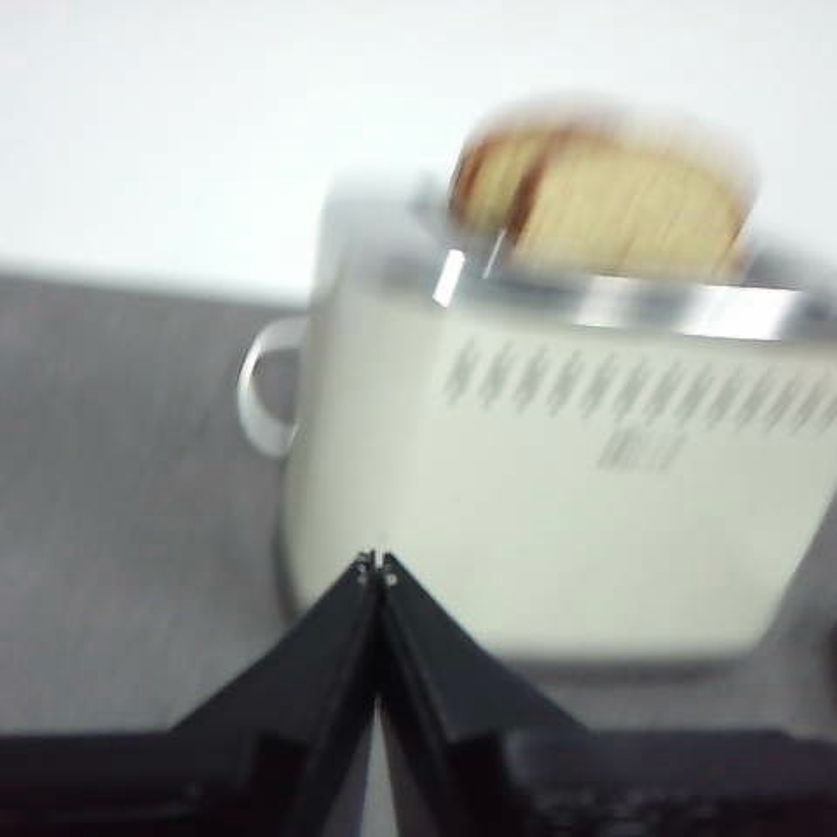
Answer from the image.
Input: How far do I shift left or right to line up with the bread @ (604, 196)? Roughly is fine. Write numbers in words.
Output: Right by nine centimetres.
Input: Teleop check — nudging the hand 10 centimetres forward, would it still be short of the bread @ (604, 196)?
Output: Yes.
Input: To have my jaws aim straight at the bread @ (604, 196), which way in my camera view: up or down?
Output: Up.
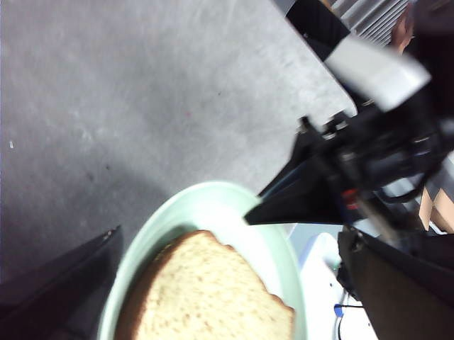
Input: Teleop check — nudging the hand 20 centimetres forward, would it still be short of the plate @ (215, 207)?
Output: No.
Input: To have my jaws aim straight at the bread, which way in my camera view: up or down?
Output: Down.
